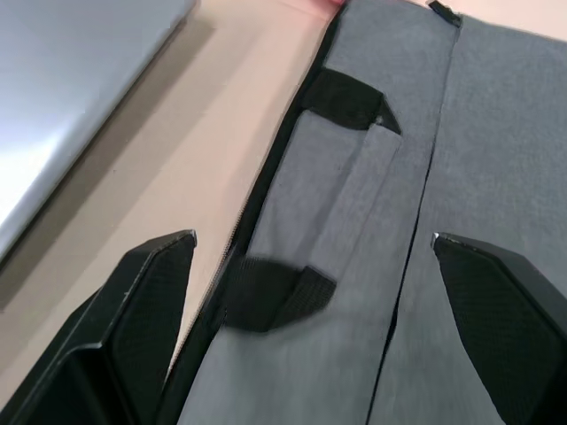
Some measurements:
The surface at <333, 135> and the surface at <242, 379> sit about 14 cm from each other.
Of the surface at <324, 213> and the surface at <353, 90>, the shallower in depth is the surface at <324, 213>.
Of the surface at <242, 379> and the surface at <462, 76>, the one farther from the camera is the surface at <462, 76>.
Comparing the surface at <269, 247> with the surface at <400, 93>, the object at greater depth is the surface at <400, 93>.
